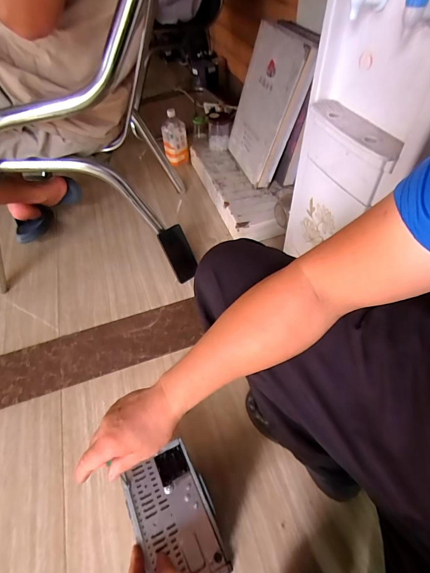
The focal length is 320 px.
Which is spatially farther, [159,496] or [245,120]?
[245,120]

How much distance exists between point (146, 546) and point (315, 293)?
0.40 metres

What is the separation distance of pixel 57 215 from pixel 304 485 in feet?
3.84

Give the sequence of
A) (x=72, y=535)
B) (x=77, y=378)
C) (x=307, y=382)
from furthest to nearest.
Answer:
(x=77, y=378) → (x=72, y=535) → (x=307, y=382)

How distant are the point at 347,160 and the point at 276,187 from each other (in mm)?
573

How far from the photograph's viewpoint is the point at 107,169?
0.77 m

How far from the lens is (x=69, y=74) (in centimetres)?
63.3

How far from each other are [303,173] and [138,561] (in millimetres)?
758

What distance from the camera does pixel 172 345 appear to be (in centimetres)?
86.0

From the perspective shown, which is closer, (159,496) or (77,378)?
(159,496)

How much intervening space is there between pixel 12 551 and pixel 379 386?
708mm

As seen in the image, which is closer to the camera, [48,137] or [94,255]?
[48,137]

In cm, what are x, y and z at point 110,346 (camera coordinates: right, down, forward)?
(-27.9, 15.8, 86.6)

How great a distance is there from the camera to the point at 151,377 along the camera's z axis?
2.673ft

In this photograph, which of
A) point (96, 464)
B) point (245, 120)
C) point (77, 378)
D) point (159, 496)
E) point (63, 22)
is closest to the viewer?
point (96, 464)

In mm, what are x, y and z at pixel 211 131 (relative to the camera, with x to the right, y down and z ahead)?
(-15, -684, 1398)

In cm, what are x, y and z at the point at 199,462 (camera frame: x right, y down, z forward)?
(-3.2, 35.2, 66.2)

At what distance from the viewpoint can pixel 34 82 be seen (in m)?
0.61

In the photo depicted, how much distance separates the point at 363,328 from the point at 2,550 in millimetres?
748

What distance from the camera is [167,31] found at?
1295 mm

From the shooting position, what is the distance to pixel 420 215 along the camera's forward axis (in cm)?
25.5

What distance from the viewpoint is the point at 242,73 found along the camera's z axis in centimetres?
189.5

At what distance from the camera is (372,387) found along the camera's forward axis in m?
0.39
